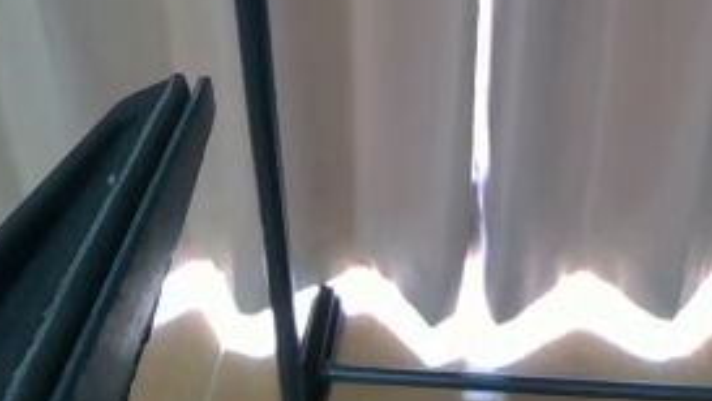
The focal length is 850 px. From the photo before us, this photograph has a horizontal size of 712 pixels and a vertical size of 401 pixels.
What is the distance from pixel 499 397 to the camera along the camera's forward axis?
3.229 feet

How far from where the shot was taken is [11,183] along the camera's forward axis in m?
1.065

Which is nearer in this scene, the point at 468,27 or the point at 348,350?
the point at 468,27

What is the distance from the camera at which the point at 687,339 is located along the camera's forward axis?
3.325 ft

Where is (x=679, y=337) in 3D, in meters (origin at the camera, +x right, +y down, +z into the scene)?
(0.391, 0.166, 1.014)

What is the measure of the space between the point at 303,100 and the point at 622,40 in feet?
1.098

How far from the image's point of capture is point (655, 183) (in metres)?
0.907

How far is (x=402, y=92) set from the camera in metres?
0.902

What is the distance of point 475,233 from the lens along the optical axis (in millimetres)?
992

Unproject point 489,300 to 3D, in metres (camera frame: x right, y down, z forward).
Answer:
(0.162, 0.120, 1.036)

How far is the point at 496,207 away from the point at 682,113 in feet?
0.744

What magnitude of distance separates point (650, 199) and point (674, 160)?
0.063m

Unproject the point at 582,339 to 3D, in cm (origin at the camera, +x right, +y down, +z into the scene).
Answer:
(27.6, 16.8, 102.9)

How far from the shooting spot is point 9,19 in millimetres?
920

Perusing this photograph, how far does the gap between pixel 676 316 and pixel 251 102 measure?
602mm

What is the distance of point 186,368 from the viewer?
3.470 feet

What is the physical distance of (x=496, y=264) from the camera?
1.001 meters

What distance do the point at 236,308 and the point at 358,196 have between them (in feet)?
0.732

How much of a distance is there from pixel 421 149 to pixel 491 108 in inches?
3.99

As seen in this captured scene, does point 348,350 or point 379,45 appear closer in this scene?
point 379,45
